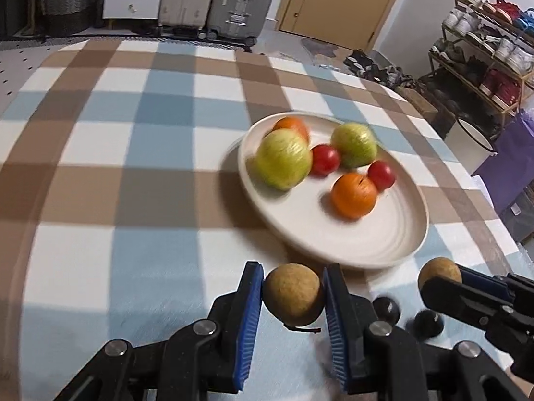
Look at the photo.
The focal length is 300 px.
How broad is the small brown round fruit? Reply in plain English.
To grasp the small brown round fruit, the gripper must open about 2.7 cm.
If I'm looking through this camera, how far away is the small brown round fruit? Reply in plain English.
From the viewpoint of this photo, the small brown round fruit is 11.0 cm away.
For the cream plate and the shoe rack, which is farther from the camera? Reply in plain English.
Out of the cream plate and the shoe rack, the one further from the camera is the shoe rack.
